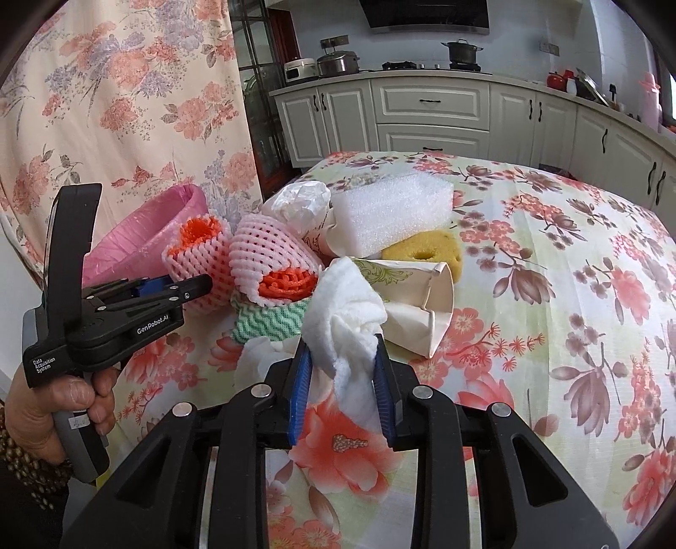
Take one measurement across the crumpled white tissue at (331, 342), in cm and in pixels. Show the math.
Actual span ~ 3.0 cm
Edge pixels: (304, 341), (377, 346)
Apparent span = sqrt((377 - 304)**2 + (346 - 341)**2) = 73 px
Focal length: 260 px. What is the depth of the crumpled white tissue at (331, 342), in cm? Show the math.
Depth = focal length * actual span / apparent span = 260 * 3.0 / 73 = 10.7 cm
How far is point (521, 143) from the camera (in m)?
1.12
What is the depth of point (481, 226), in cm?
26.2
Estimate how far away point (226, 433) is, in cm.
5.7
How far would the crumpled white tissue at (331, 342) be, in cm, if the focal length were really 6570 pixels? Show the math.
Depth = focal length * actual span / apparent span = 6570 * 3.0 / 73 = 270.0 cm
